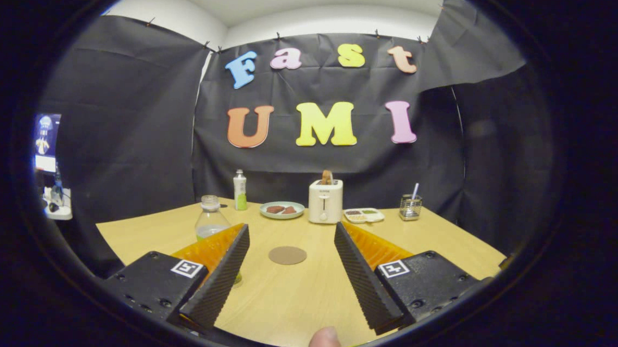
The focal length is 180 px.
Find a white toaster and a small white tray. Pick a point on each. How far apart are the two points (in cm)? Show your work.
White toaster: pixel (325, 201), depth ~ 60.6 cm
Small white tray: pixel (363, 215), depth ~ 63.6 cm
Gap in the image plane ~ 19.0 cm
Depth gap = 63.6 - 60.6 = 3.0 cm
Straight-line distance = sqrt(gap in the image plane**2 + depth gap**2) = sqrt(19.0**2 + 3.0**2) = 19.2 cm
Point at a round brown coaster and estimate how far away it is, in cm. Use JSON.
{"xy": [287, 255], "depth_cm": 36.7}
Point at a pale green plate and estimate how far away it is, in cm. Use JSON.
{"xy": [282, 209], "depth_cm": 76.5}
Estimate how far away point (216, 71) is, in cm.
114.4
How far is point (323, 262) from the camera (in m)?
0.325
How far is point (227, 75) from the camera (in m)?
1.146
